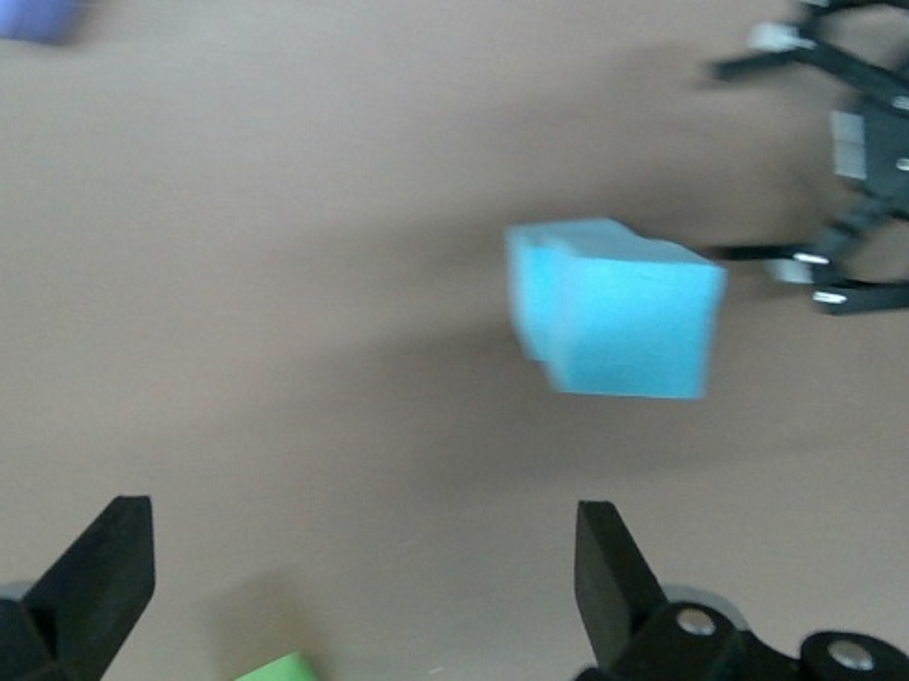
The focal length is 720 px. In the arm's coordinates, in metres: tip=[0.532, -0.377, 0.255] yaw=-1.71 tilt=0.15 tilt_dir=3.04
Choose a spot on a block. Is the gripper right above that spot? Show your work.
Block: pixel (615, 309)
Where the gripper would land: (392, 247)
Gap right in the image ≈ 0.091 m
Gap up in the image ≈ 0.007 m (measured parallel to the ground, though from here the point appears below the landing spot)
Image right, in the arm's axes = (cos(yaw), sin(yaw)) = (cos(-1.71), sin(-1.71)) = (-0.139, -0.990)
Image up, in the arm's axes = (-sin(yaw), cos(yaw)) = (0.990, -0.139)
Move = gap right * image right + gap up * image up = 0.091 * (-0.139, -0.990) + 0.007 * (0.990, -0.139) = (-0.006, -0.091) m
New position = tip + move = (0.532, -0.377) + (-0.006, -0.091) = (0.526, -0.468) m
Distance to move = sqrt((-0.006)^2 + (-0.091)^2) = 0.091 m
Lined up (within 0.02 m)? 0.091 >= 0.02, so no
